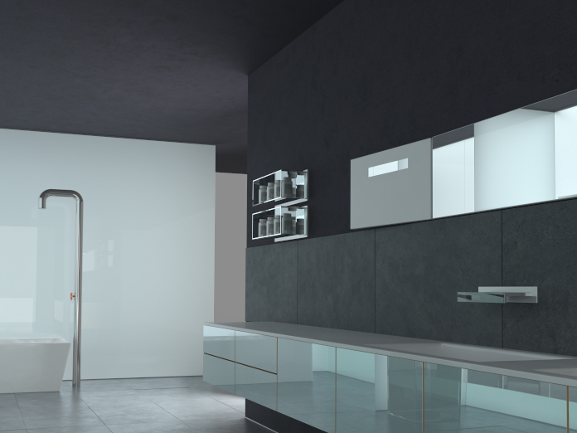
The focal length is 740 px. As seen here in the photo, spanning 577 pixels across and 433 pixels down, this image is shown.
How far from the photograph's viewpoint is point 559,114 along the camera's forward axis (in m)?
3.83

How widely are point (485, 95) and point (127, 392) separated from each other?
693 cm

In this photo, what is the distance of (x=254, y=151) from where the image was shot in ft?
26.3

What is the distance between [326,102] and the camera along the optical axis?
21.1ft

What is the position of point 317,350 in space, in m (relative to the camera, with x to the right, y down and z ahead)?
(0.19, 0.85, 4.64)

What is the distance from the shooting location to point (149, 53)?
751cm

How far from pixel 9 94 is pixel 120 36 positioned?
2.78m

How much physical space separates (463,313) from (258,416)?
12.2 feet

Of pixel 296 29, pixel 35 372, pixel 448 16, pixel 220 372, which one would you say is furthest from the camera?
pixel 35 372

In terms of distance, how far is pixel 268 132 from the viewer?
7671 millimetres

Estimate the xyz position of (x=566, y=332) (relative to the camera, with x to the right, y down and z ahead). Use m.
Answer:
(1.38, 0.58, 3.71)

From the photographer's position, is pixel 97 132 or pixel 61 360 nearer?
pixel 61 360

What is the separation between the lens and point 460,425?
3.27 meters

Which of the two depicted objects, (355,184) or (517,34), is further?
(355,184)

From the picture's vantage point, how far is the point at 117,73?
322 inches

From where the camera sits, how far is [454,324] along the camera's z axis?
4550mm

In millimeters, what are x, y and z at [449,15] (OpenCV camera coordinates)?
(1021, -1274, 4817)

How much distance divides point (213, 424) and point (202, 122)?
15.3ft

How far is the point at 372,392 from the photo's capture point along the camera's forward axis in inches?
157

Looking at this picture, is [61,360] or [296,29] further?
[61,360]

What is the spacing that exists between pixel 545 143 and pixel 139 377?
8748 millimetres

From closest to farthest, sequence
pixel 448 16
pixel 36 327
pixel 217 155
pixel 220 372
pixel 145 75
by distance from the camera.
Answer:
1. pixel 448 16
2. pixel 220 372
3. pixel 145 75
4. pixel 36 327
5. pixel 217 155

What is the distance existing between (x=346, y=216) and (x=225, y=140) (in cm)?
618
